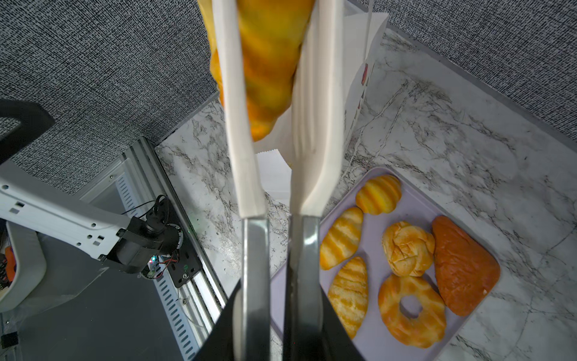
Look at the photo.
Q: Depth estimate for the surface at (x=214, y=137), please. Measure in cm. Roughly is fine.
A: 56 centimetres
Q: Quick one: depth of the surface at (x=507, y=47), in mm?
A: 404 millimetres
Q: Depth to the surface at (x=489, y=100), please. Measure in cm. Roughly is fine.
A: 43 centimetres
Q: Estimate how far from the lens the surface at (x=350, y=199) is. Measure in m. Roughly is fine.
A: 0.43 metres
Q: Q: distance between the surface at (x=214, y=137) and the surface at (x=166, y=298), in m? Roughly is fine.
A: 0.38 metres
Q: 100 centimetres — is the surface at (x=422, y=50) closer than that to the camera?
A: Yes
